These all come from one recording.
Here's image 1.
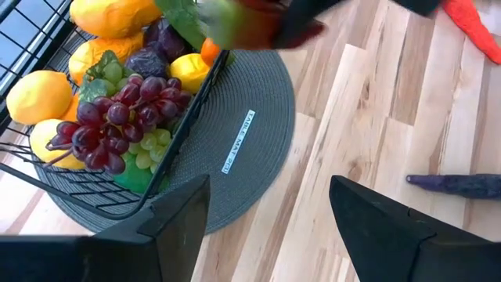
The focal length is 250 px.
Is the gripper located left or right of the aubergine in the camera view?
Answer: left
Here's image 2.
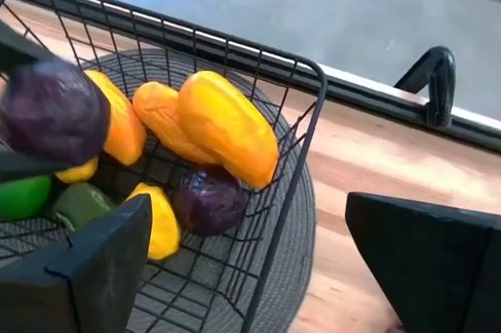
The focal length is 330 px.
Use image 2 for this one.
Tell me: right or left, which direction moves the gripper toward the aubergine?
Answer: left
